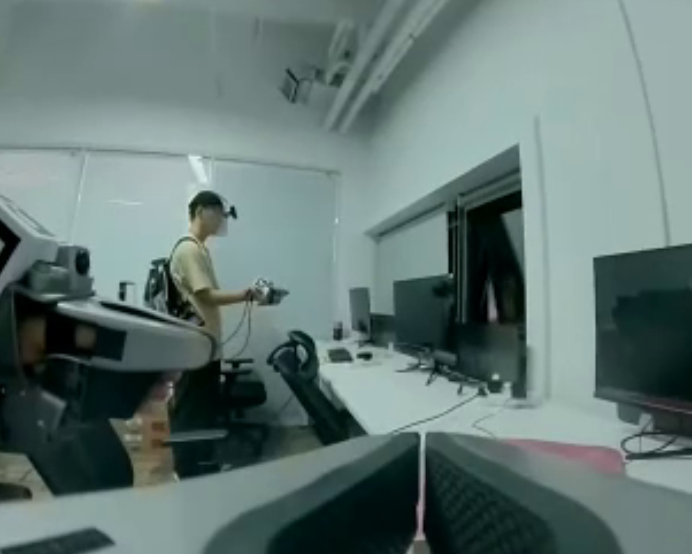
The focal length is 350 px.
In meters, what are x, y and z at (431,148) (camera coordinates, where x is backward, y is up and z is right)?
(-2.096, 0.834, 0.525)

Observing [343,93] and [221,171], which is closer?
[343,93]

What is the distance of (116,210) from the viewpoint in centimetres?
283.8

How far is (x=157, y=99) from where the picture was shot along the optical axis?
2922mm

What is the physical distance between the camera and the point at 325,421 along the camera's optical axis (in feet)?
3.895

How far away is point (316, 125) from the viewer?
3340 mm

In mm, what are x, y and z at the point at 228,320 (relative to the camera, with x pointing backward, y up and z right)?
(-3050, -378, -1028)

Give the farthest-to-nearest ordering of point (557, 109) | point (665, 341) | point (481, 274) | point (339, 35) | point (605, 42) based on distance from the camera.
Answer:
point (339, 35)
point (481, 274)
point (557, 109)
point (605, 42)
point (665, 341)

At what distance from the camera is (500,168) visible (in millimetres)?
1570

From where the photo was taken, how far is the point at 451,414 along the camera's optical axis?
1011 millimetres

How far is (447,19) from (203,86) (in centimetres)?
229.0

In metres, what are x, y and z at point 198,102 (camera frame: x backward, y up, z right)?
(-3.032, 1.594, -1.423)

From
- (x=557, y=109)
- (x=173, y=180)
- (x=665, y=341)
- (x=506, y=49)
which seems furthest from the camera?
(x=173, y=180)

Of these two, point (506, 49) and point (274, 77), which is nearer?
point (506, 49)

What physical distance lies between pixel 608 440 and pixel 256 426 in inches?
107.75

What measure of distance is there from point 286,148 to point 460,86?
75.87 inches

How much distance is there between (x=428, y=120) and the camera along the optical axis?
2.153 metres

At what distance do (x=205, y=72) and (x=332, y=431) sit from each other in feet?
11.010

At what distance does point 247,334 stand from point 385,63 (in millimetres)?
2472

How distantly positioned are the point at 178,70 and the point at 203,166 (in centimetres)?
100.8

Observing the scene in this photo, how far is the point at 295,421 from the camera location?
311.7cm

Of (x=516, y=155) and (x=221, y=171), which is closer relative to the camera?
(x=516, y=155)

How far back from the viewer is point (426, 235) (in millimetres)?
2433
